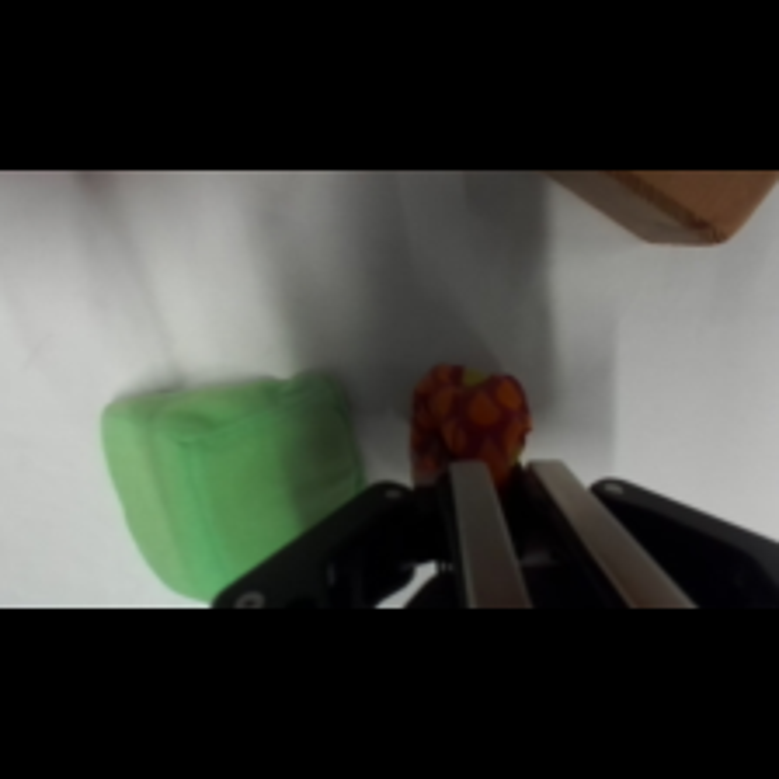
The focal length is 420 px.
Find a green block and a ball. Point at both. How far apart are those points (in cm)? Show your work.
Green block: pixel (234, 478), depth ≈ 14.2 cm
Ball: pixel (467, 419), depth ≈ 12.9 cm
Difference in the image plane ≈ 7.9 cm
Depth difference = 14.2 - 12.9 = 1.3 cm
Total distance = √(difference in the image plane² + depth difference²) = √(7.9² + 1.3²) = 8.0 cm
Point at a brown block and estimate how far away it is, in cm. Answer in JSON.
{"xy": [686, 199], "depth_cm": 11.6}
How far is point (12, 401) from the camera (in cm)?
17.5
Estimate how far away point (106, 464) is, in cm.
16.9
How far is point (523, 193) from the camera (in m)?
0.15
